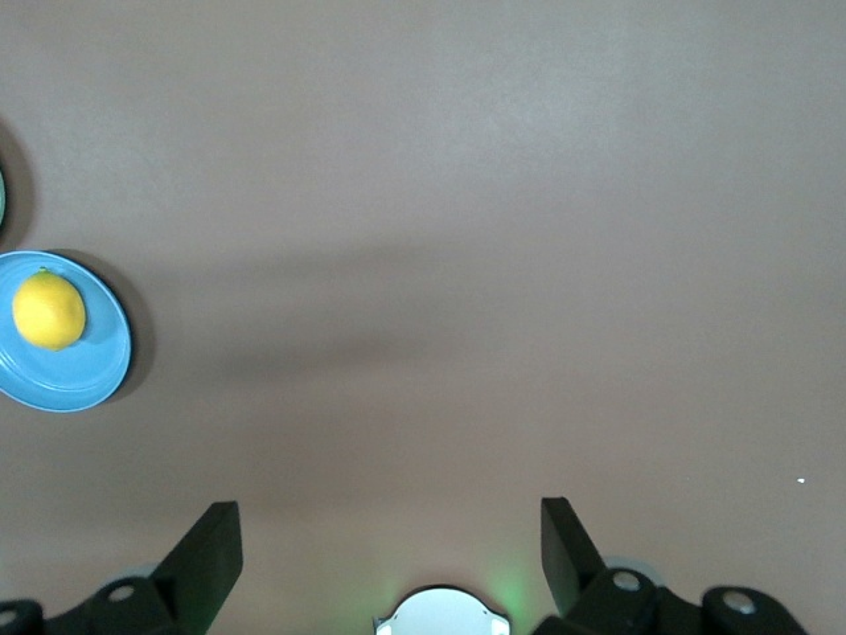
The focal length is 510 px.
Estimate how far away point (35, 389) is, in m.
0.631
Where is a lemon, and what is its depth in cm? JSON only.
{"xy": [48, 310], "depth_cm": 55.1}
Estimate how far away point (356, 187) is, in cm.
55.8
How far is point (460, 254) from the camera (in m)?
0.573
